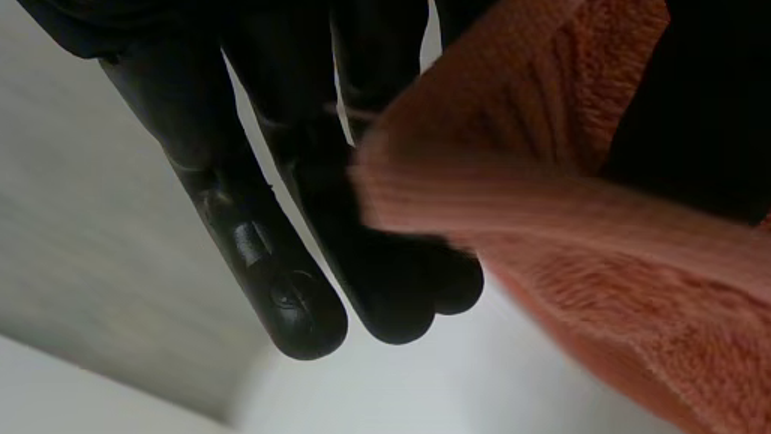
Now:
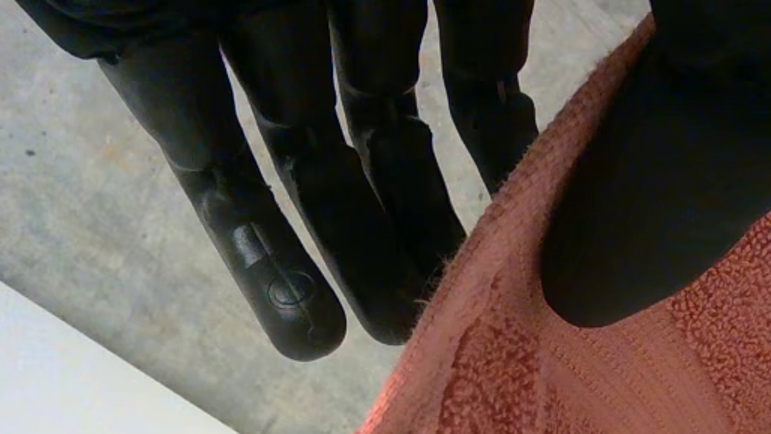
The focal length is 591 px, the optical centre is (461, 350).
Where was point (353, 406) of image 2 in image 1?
[208, 325]
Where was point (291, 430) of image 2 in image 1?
[143, 357]
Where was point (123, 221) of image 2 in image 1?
out of view
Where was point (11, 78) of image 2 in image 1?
out of view
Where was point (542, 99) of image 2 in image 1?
out of view
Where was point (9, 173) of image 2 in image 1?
out of view
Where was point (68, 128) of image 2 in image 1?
out of view
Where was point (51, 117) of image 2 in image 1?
out of view
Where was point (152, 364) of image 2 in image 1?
out of view
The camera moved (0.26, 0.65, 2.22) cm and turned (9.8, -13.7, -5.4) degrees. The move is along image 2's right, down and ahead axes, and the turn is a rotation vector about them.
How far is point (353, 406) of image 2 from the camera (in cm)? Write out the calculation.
Match in image 1: (208, 325)
Lens distortion: small
Corrected for the turn = (208, 325) rotated by (-9.8, 13.7, 5.4) degrees = (360, 409)
Shift in x = 360 − 353 = 7 px, too small to triangulate
Estimated depth ≈ 66.0 cm
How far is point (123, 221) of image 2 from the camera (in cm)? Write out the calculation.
Match in image 1: out of view, so can't triangulate
Estimated depth ≈ 58.6 cm
